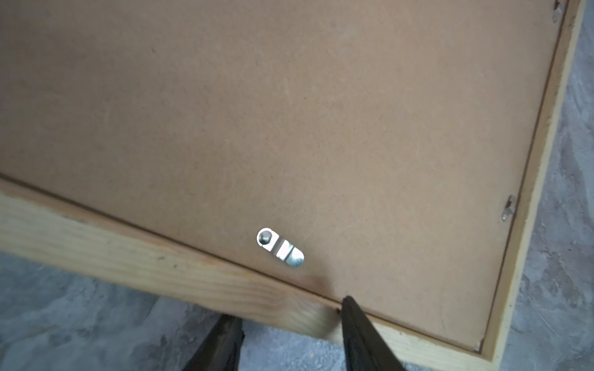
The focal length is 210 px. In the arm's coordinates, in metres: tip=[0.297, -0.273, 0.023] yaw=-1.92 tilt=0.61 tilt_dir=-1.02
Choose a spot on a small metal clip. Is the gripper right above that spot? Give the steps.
Small metal clip: pixel (271, 241)
Going straight down, the gripper lands at: (289, 312)
Error right in the image ≈ -0.007 m
Error up in the image ≈ 0.029 m
Image right, in the arm's axes = (cos(yaw), sin(yaw)) = (cos(-1.92), sin(-1.92)) = (-0.342, -0.940)
Image up, in the arm's axes = (-sin(yaw), cos(yaw)) = (0.940, -0.342)
Move = error right × image right + error up × image up = -0.007 × (-0.342, -0.940) + 0.029 × (0.940, -0.342) = (0.030, -0.003) m
Goal = tip + move = (0.297, -0.273) + (0.030, -0.003) = (0.327, -0.276) m
Distance to move = √(0.030² + (-0.003)²) = 0.030 m
Lined up (within 0.02 m)? 0.030 ≥ 0.02, so no
